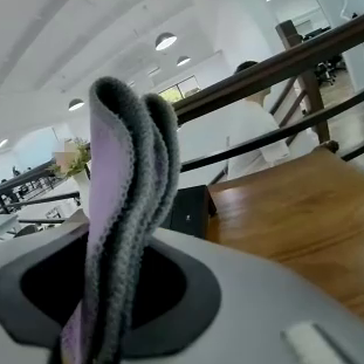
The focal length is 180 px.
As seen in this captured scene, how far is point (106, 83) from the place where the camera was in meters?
0.067

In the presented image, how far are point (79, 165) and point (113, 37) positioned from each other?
5067 mm

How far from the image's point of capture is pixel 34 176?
951mm

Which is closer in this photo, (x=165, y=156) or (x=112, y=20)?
(x=165, y=156)

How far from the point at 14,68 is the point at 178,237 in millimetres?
5526

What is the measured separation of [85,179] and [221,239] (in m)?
0.512

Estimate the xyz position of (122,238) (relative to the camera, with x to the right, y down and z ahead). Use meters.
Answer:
(-0.024, 0.025, 0.075)

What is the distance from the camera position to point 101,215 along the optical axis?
76 millimetres

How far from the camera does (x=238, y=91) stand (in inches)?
23.99

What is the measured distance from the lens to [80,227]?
8.7 cm

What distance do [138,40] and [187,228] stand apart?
5.762m

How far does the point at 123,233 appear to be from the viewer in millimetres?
75

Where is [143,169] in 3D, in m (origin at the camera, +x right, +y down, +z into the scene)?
(-0.016, -0.005, 0.075)

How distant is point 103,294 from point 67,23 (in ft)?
15.576

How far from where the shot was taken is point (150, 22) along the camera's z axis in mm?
3670

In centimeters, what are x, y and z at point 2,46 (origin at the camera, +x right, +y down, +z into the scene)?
(-357.1, -283.3, 170.1)

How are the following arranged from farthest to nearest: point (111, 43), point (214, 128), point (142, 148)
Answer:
point (111, 43) > point (214, 128) > point (142, 148)

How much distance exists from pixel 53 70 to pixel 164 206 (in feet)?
19.356

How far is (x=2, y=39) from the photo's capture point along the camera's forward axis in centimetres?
155.8

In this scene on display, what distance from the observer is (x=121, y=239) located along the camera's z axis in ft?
0.246

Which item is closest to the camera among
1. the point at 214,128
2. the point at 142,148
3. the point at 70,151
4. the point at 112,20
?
the point at 142,148

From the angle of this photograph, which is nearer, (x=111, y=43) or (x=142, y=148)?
(x=142, y=148)

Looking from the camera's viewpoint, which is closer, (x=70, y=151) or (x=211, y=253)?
(x=211, y=253)
